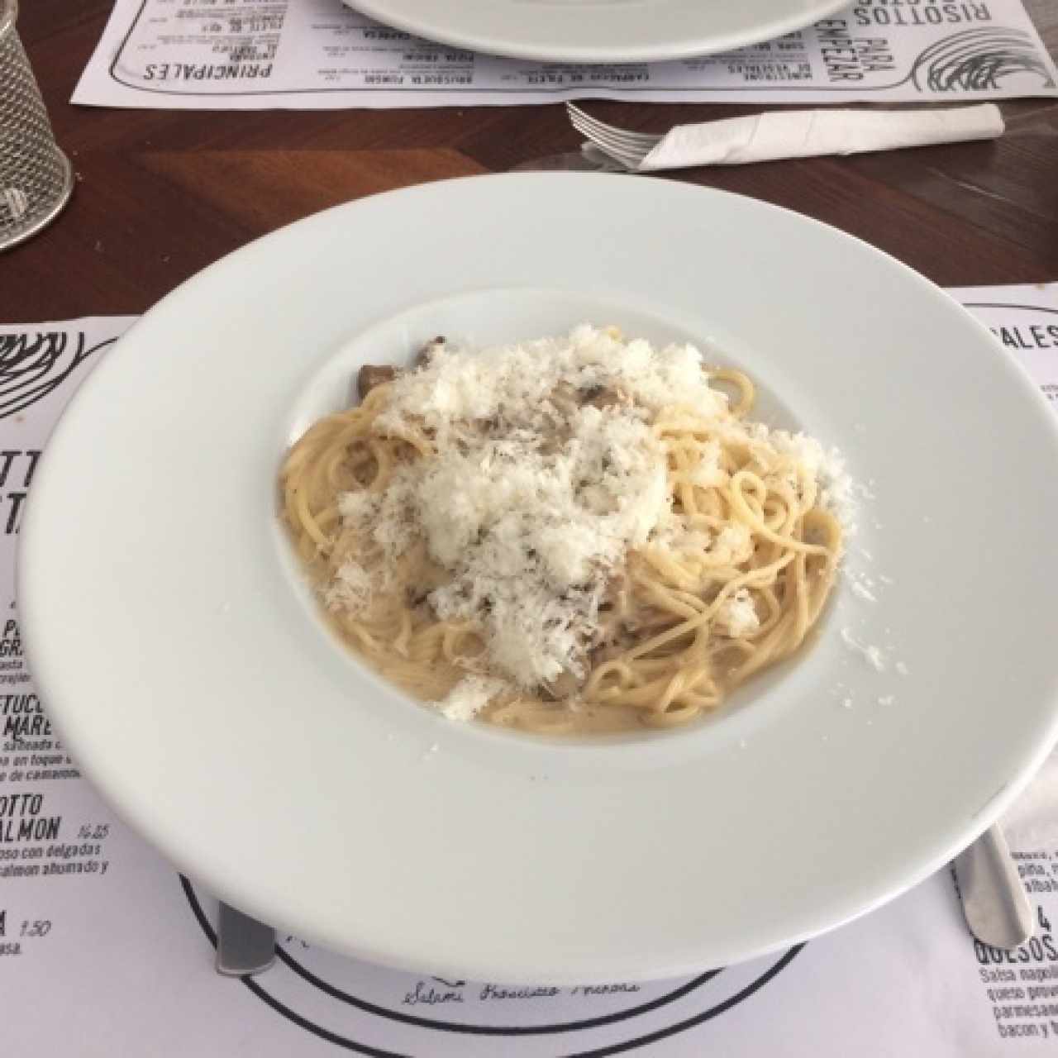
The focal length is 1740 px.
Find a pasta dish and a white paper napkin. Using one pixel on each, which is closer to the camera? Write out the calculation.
Pasta dish: at (563, 532), depth ≈ 48.7 cm
White paper napkin: at (818, 135), depth ≈ 65.8 cm
Depths: 48.7 < 65.8
Closer: pasta dish
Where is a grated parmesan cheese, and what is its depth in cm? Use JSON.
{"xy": [543, 490], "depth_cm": 50.0}
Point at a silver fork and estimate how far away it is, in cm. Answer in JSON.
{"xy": [614, 138], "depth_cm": 65.4}
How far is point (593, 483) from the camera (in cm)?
50.8
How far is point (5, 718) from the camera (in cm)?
49.7
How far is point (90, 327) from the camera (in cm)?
59.5
